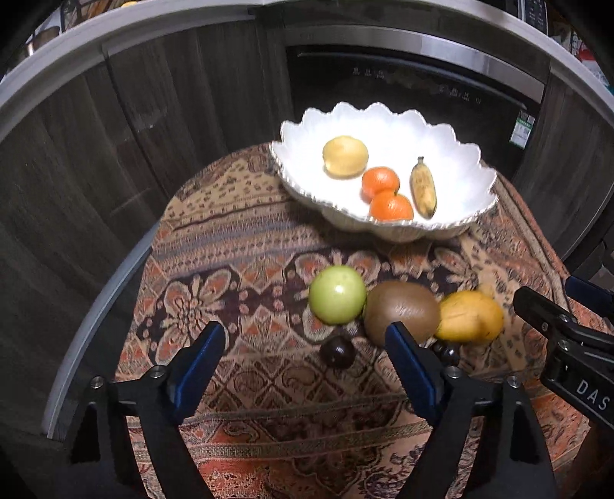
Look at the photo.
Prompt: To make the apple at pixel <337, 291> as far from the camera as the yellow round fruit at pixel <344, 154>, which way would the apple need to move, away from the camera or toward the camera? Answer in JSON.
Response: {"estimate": "away from the camera"}

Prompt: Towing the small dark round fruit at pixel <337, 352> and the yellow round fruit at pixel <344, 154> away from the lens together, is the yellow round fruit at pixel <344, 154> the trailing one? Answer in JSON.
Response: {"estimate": "no"}

